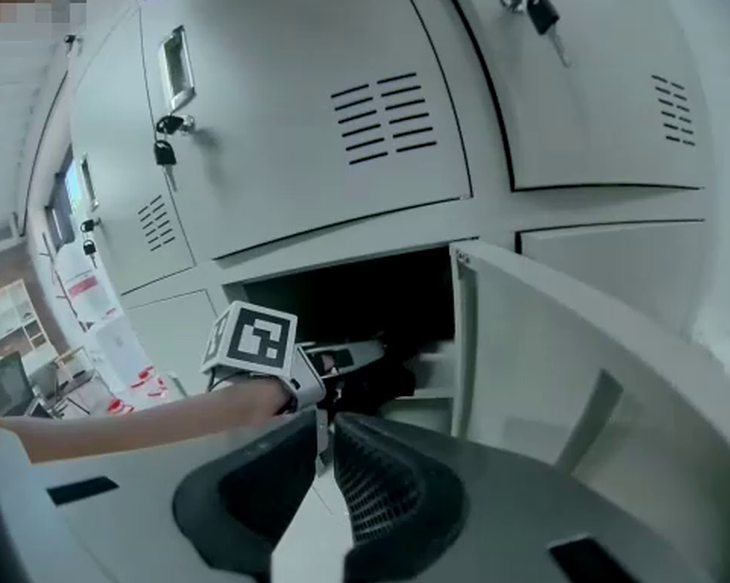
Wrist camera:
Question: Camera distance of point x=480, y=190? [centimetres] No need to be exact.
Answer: 16

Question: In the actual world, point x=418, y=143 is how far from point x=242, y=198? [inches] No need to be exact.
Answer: 6

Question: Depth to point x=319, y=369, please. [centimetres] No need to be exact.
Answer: 21

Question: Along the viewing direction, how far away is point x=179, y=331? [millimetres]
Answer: 291

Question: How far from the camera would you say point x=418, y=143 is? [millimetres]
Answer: 158

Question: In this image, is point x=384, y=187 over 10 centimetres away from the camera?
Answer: yes

